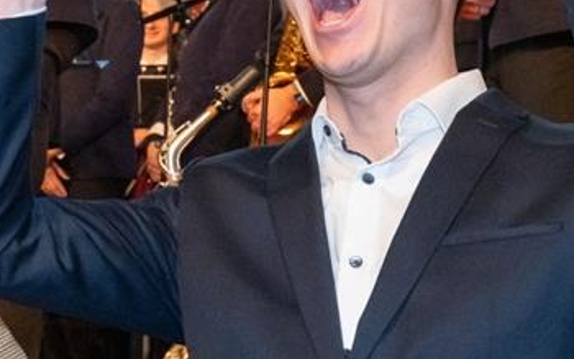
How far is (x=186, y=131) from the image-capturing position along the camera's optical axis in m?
4.54

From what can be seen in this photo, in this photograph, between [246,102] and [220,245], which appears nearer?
[220,245]

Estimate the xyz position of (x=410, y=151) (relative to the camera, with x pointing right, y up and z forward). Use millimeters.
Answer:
(123, 28, 1798)

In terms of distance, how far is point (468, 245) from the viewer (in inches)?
66.0

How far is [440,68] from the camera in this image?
186cm

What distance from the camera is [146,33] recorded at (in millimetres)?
7073

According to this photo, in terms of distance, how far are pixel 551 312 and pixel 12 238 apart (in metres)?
0.53

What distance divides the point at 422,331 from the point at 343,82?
1.01ft

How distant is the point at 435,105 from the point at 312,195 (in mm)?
159

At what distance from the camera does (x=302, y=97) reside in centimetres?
440

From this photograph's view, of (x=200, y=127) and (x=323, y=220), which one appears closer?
(x=323, y=220)

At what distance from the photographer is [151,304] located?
1.90 m

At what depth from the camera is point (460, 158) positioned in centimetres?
172

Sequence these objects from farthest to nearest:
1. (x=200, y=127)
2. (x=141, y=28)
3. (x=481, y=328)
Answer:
1. (x=141, y=28)
2. (x=200, y=127)
3. (x=481, y=328)

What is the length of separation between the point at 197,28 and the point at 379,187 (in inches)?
149

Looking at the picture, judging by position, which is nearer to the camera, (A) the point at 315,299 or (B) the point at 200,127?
(A) the point at 315,299

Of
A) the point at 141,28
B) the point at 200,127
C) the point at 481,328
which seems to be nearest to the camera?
the point at 481,328

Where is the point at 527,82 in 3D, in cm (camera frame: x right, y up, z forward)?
(44, 18, 332)

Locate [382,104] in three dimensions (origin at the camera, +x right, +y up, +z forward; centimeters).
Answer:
(10, 8, 183)

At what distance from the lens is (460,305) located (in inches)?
64.7

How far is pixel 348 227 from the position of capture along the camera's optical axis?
175 centimetres

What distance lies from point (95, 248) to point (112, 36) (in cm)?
390

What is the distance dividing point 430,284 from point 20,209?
0.42m
